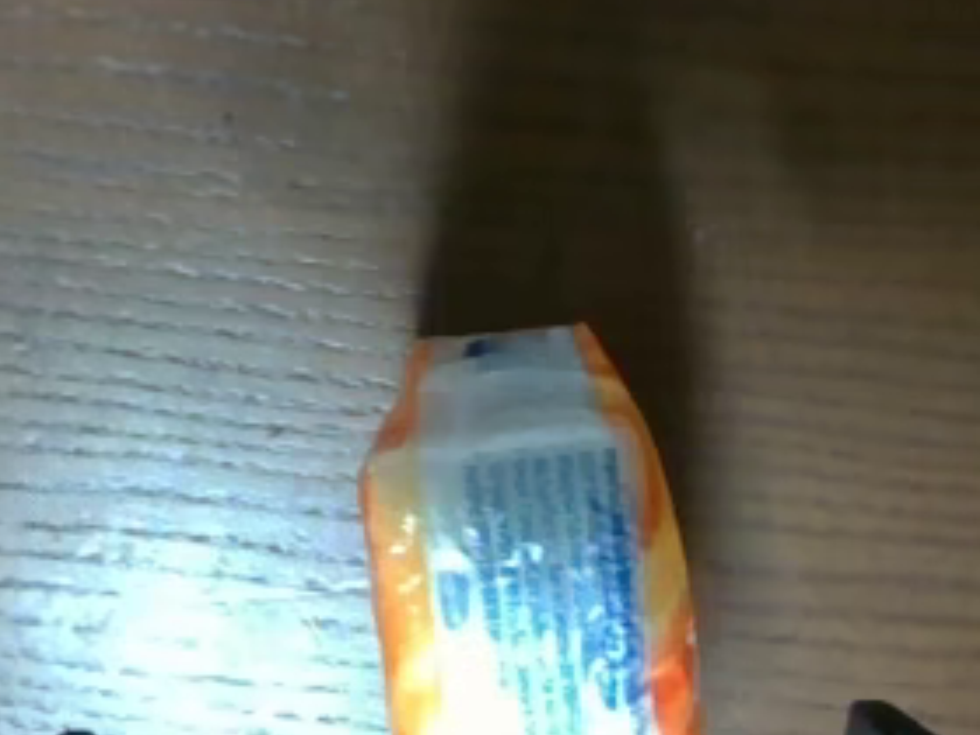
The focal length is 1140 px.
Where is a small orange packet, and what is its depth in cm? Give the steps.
Pixel: (526, 565)
Edge pixels: (391, 708), (693, 671)
Span in the image = √((693 - 391)² + (708 - 671)²) = 304 px
True span ≈ 2.9 cm
Depth = focal length · true span / span in the image = 1140 · 2.9 / 304 = 10.9 cm
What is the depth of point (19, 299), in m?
0.153
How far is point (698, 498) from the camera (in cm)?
15.7
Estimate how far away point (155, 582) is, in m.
0.162
